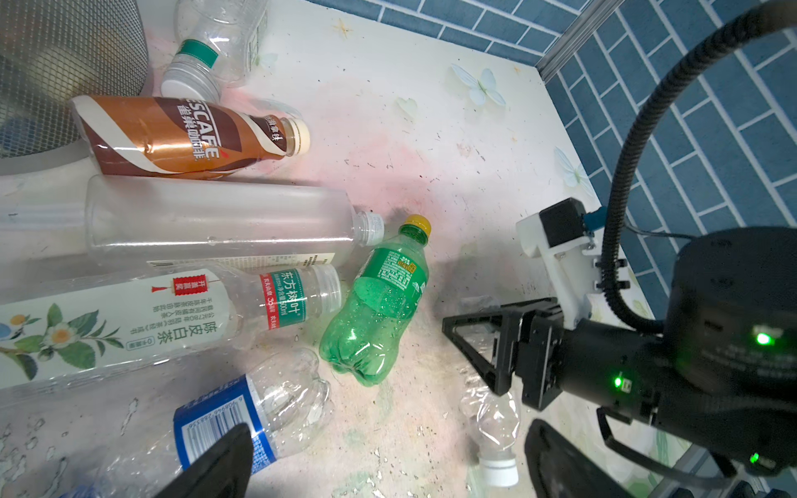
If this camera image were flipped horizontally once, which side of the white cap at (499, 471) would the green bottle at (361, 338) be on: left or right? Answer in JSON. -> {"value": "right"}
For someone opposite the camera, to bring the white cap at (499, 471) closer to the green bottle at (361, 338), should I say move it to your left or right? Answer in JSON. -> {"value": "right"}
